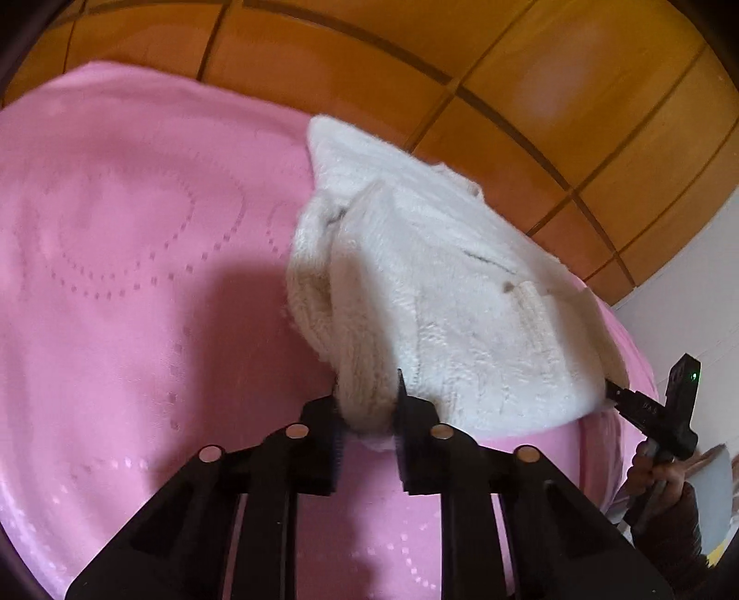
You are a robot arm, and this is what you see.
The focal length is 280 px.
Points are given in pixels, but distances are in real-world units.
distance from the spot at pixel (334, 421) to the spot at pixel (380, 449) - 4.9 cm.
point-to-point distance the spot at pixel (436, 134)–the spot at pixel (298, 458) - 49.2 cm.
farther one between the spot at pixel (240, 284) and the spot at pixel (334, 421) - The spot at pixel (240, 284).
